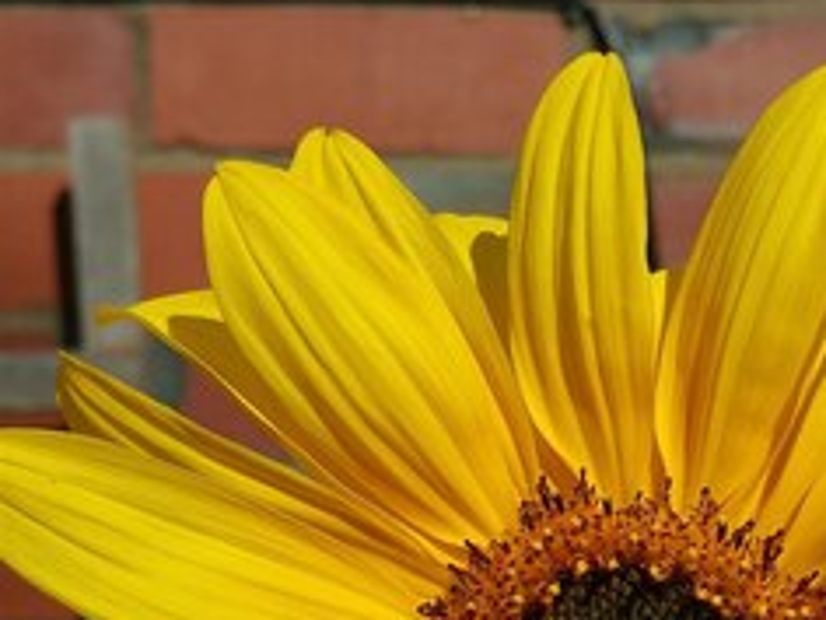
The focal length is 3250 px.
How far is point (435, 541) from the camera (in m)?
0.864
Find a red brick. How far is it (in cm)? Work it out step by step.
Location: (348, 75)
Edge pixels: (155, 75), (547, 75)
Size in the image = 547 - 155 = 392 px
Real size ≈ 21.5 cm
Depth = focal length * real size / size in the image = 3250 * 21.5 / 392 = 178.3 cm
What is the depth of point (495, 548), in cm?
86.9
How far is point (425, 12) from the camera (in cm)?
178.2
